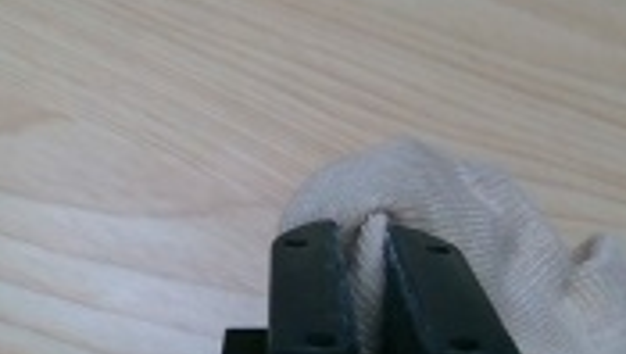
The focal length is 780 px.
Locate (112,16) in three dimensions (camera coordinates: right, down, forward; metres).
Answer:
(-0.054, -0.043, 0.214)

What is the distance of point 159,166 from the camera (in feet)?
0.607

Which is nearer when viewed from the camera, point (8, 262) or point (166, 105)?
point (8, 262)

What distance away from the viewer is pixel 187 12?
0.218 metres

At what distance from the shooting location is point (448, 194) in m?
0.166

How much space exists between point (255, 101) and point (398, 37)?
0.157 ft

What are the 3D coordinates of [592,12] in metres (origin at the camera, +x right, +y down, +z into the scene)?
(0.082, -0.048, 0.238)

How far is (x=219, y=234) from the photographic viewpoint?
175mm

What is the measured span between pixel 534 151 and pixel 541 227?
0.118 feet

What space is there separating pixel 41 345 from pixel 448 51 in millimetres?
133

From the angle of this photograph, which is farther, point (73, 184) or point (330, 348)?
point (73, 184)

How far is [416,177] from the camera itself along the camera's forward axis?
0.544ft

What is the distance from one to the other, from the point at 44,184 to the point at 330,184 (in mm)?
67

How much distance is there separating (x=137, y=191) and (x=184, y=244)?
18 millimetres

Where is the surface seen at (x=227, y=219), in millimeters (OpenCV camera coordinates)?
(-20, 10, 178)

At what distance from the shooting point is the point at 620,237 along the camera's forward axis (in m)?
0.188

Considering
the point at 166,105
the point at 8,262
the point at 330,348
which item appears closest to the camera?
the point at 330,348

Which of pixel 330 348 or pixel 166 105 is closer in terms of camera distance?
pixel 330 348

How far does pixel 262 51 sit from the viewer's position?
8.35 inches

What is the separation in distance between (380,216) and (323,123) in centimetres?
5.6

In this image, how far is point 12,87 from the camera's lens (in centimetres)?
19.5

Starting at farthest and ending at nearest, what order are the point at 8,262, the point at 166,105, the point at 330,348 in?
the point at 166,105 → the point at 8,262 → the point at 330,348

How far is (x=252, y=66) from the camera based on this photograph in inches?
8.21
